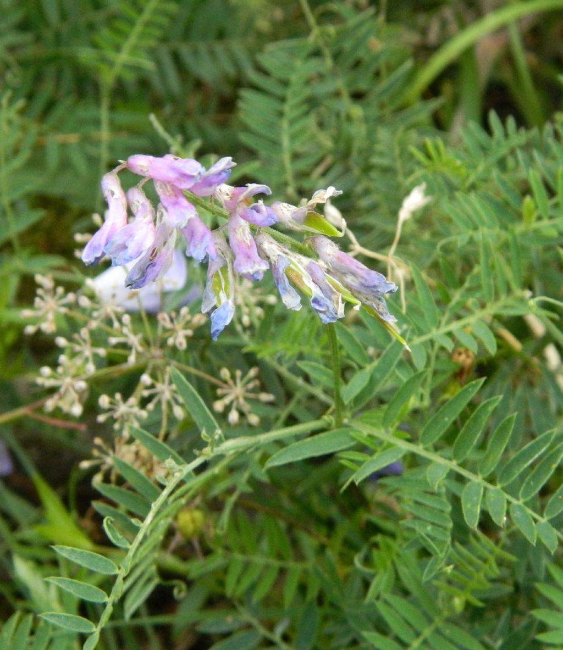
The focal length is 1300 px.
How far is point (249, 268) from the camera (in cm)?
21.0
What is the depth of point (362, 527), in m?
0.321
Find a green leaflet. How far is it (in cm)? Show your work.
Pixel: (313, 447)
Edges: (266, 461), (352, 435)
Span in the image = √((352 - 266)² + (461 - 435)²) = 90 px
Actual span ≈ 1.6 cm
Distance = focal length × actual span / span in the image = 1300 × 1.6 / 90 = 23.1 cm
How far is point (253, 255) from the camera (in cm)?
21.1
